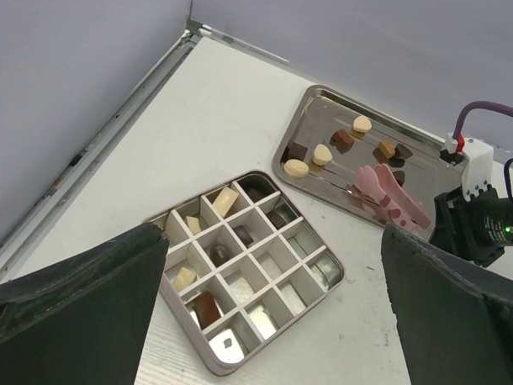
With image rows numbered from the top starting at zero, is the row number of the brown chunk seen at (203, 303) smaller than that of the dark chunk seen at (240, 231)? no
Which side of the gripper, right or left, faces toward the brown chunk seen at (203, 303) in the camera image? left
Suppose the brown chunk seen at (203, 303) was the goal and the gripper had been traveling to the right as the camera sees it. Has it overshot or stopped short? overshot
